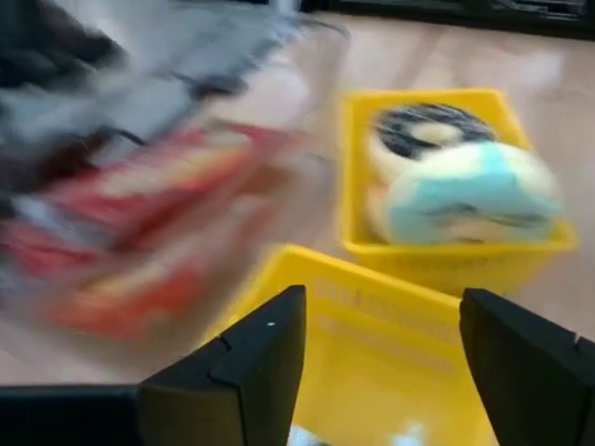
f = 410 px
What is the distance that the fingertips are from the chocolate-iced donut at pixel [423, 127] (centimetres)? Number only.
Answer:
16.9
